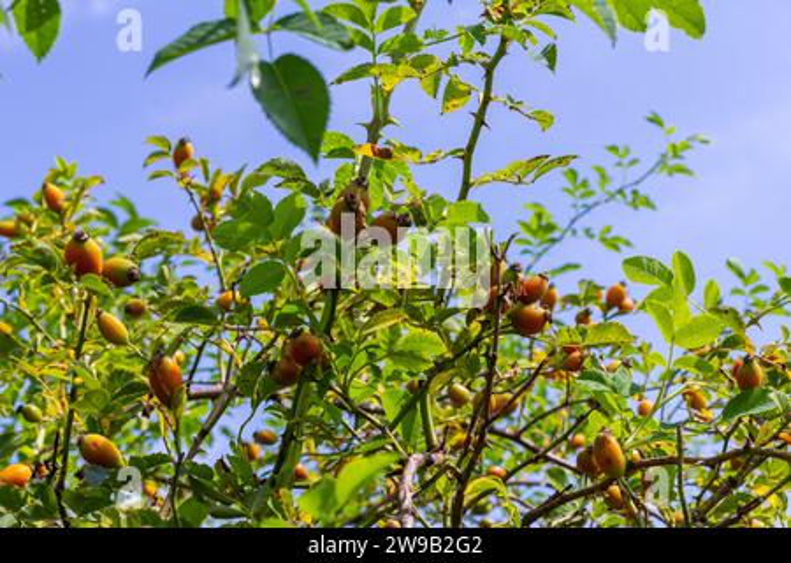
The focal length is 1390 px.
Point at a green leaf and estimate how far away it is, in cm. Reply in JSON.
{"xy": [294, 101], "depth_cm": 40.6}
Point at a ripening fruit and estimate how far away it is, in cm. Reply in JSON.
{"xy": [164, 379], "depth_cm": 57.3}
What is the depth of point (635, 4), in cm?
49.5
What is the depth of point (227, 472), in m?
0.58
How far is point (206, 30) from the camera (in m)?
0.41
